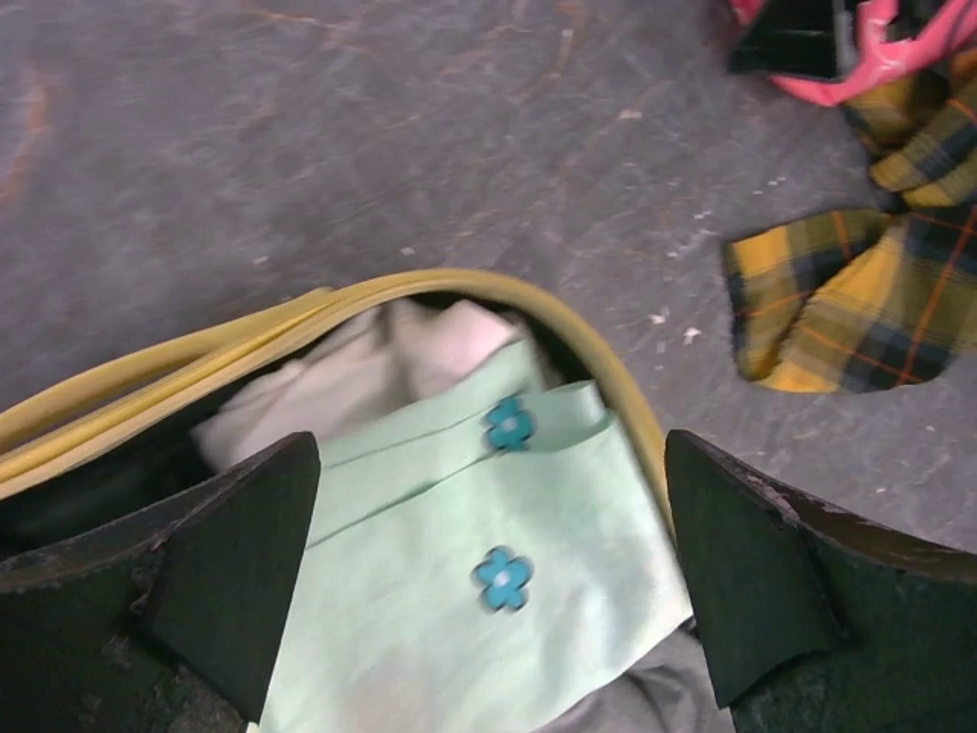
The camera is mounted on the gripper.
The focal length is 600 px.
Query: To centre the plaid shirt seen at (x=857, y=301) in the frame, would a left or right pan of the camera help?
Result: right
Query: If you stood beside the camera facing the same way as the lens, which side is the plaid shirt seen at (x=857, y=301) on, right or left?
Result: right
